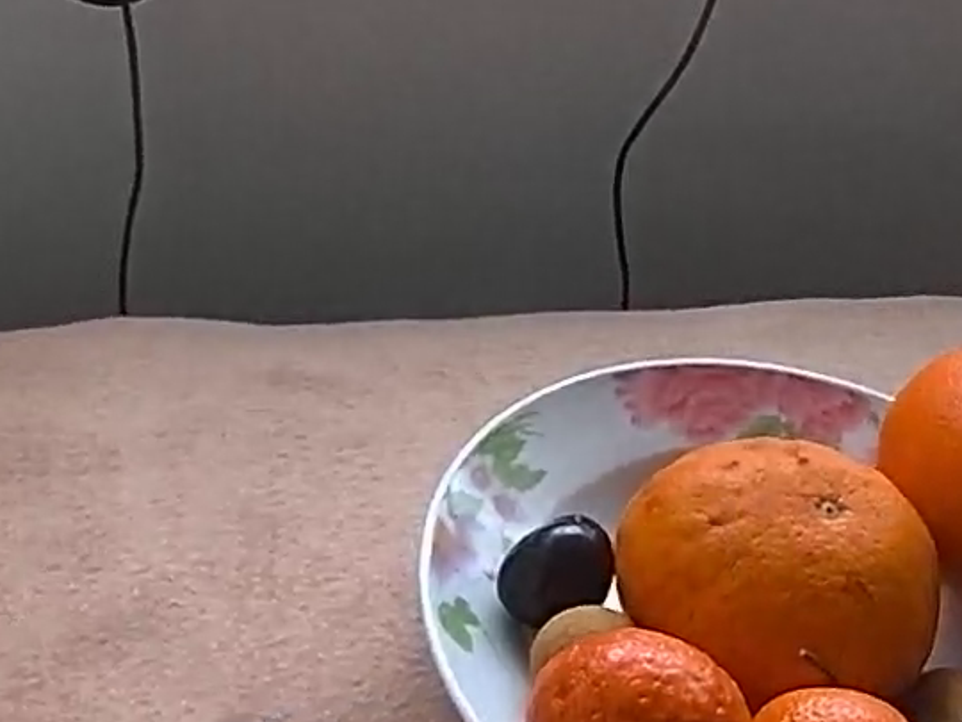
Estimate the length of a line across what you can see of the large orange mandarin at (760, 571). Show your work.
True size ~ 6.9 cm
Edge pixels: (619, 583), (935, 558)
Size in the image = sqrt((935 - 619)**2 + (583 - 558)**2) = 317 px
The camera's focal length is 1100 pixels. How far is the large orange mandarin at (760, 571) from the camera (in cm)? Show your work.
Distance from the camera = focal length * true size / size in the image = 1100 * 6.9 / 317 = 23.9 cm
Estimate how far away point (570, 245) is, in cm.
52.7
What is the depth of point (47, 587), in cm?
25.4
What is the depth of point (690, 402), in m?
0.31
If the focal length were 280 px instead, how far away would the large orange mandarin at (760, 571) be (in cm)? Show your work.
Distance from the camera = focal length * true size / size in the image = 280 * 6.9 / 317 = 6.1 cm
